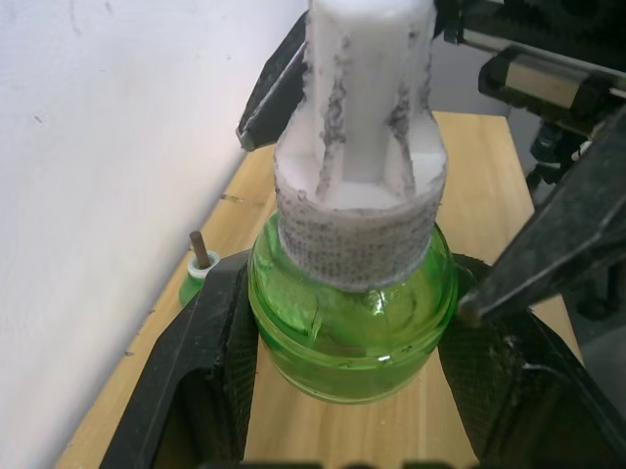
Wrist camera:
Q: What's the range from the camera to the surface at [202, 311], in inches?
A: around 2.6 inches
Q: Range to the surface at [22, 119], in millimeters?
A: around 178 millimeters
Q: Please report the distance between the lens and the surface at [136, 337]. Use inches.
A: around 10.0 inches
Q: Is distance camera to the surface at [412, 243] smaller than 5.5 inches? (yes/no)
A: yes
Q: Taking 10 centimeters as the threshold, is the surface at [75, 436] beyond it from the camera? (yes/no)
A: yes
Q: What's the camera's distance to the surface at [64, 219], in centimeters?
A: around 20.6 centimeters
